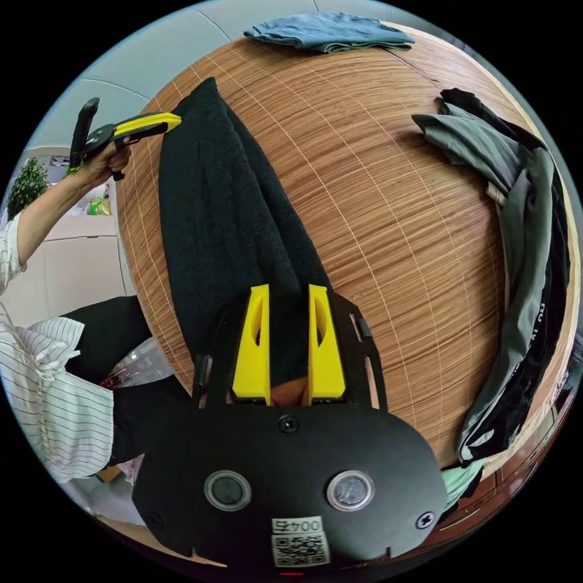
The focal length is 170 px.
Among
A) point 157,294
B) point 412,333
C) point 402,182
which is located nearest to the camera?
point 402,182

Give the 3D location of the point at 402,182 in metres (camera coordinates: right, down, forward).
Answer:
(0.142, -0.147, 0.163)

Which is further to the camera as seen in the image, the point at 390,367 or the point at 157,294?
the point at 157,294

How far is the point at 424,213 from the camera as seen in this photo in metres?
0.17

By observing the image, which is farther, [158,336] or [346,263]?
[158,336]

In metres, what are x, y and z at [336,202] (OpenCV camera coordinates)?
(0.055, -0.118, 0.191)

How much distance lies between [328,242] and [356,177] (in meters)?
0.10

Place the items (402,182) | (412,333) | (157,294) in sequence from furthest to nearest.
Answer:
(157,294) → (412,333) → (402,182)

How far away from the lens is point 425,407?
22.1 cm

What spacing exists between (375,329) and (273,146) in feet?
0.98

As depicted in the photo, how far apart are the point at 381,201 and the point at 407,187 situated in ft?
0.15

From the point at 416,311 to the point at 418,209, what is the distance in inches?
5.36

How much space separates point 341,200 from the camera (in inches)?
7.41

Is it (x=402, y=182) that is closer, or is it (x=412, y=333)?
(x=402, y=182)

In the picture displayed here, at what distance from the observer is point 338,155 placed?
0.17m

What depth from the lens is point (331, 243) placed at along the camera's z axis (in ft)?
0.67

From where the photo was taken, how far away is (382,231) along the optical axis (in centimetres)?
18.5

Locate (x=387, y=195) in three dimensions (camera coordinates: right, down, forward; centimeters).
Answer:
(11.9, -12.7, 17.3)

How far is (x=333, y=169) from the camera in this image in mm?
181

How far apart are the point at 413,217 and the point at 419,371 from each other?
0.758ft

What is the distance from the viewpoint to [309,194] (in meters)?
0.20

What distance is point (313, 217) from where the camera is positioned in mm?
201

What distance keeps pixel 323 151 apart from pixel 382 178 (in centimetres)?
8.6
